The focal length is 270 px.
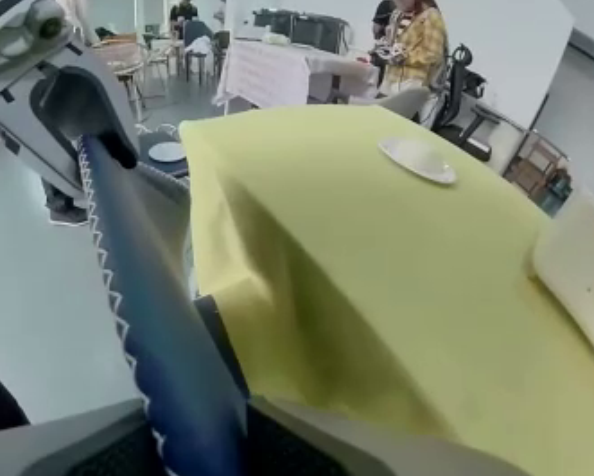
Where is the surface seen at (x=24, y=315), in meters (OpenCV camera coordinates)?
(-1.123, 0.314, 0.725)

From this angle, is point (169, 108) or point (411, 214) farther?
point (169, 108)

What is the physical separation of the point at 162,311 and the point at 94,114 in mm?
185

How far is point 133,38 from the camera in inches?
76.07

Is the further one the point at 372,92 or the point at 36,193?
the point at 372,92

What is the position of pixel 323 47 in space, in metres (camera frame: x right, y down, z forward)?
(0.482, -2.528, 3.374)

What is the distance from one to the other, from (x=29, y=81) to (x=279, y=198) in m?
0.262

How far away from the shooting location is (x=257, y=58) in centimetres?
151.4

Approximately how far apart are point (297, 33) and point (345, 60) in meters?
2.589

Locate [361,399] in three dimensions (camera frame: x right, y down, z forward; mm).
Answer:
(74, 161, 256)

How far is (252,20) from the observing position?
12.768 ft

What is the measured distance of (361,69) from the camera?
1.643 meters

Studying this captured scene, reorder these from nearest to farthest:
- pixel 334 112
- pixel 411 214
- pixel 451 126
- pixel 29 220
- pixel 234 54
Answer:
1. pixel 411 214
2. pixel 334 112
3. pixel 29 220
4. pixel 234 54
5. pixel 451 126

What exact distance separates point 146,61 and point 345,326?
9.625ft

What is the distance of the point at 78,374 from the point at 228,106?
7.341 ft

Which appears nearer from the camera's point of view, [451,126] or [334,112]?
[334,112]

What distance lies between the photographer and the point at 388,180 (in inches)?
16.80

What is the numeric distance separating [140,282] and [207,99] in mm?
3398

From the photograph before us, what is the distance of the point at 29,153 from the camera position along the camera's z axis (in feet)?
0.374

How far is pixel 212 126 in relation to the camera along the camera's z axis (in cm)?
44.3

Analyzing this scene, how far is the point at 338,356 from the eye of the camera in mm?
270

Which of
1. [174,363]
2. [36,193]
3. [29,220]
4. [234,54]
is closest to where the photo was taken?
[174,363]

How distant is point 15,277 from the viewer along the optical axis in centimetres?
81.4
